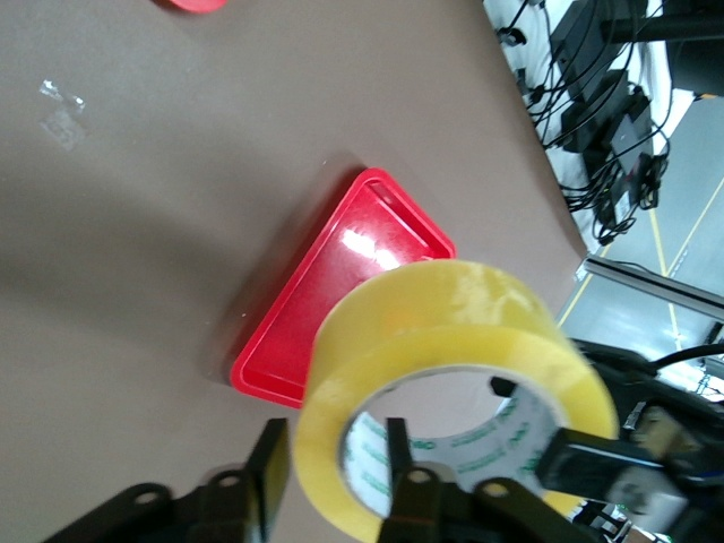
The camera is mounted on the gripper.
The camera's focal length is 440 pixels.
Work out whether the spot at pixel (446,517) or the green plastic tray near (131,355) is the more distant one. Not visible
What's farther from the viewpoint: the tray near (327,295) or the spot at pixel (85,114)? The tray near (327,295)
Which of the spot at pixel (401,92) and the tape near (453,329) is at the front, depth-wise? The tape near (453,329)
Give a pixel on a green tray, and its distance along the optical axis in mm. No green tray visible
